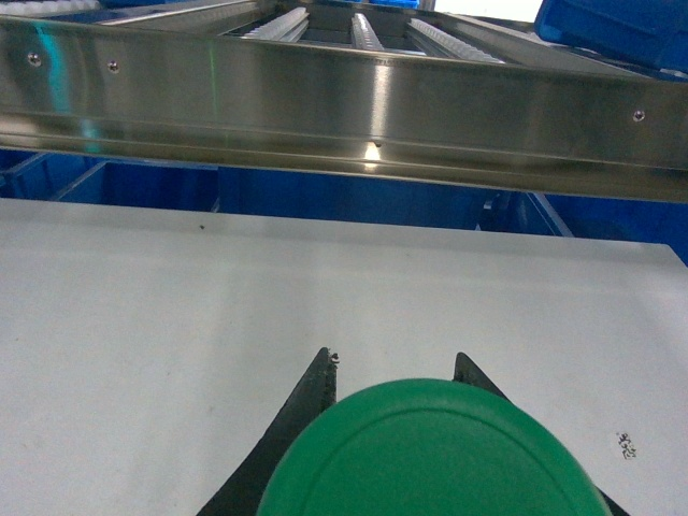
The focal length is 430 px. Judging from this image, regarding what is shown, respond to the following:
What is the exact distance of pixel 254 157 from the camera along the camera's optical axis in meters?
0.366

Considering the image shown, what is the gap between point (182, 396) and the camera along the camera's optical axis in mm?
295

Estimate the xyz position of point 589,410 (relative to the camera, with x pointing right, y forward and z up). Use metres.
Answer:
(0.174, 0.317, -0.104)

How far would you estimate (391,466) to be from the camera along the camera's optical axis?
0.213 feet

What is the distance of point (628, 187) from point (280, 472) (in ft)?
1.399

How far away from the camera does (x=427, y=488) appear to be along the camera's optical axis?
0.203ft

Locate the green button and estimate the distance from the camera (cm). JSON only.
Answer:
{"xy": [430, 457], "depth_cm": 6.6}

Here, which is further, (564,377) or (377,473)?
(564,377)

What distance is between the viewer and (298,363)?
1.056 ft

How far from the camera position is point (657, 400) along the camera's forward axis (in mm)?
329

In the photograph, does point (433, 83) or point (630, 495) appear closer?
point (630, 495)

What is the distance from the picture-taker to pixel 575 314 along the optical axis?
1.273 feet

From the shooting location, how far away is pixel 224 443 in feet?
0.897

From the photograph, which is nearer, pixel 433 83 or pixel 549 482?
pixel 549 482

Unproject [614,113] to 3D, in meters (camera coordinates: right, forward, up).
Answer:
(0.210, 0.344, 0.124)

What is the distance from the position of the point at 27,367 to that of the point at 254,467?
0.311 metres

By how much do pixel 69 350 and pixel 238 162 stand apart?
0.632ft
